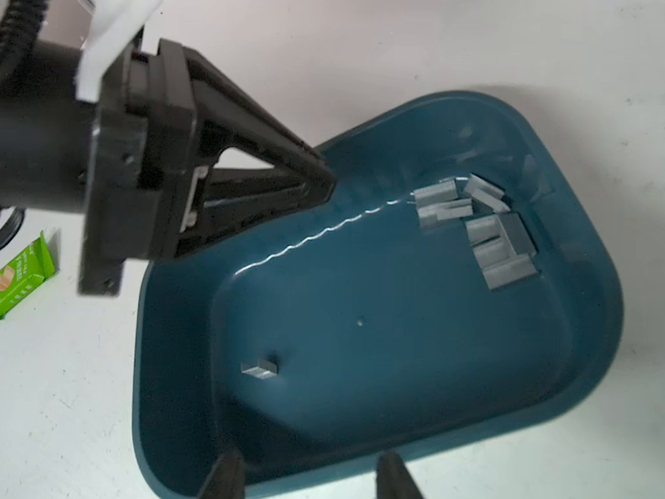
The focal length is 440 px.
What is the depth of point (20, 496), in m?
0.341
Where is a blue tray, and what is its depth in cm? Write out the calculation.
Pixel: (425, 363)
Edges: (135, 359), (593, 228)
Size in the image = √((593 − 135)² + (359 − 228)²) = 476 px
Real size ≈ 24.4 cm
Depth = focal length × real size / size in the image = 440 × 24.4 / 476 = 22.6 cm
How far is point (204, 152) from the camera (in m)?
0.156
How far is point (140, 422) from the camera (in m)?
0.239
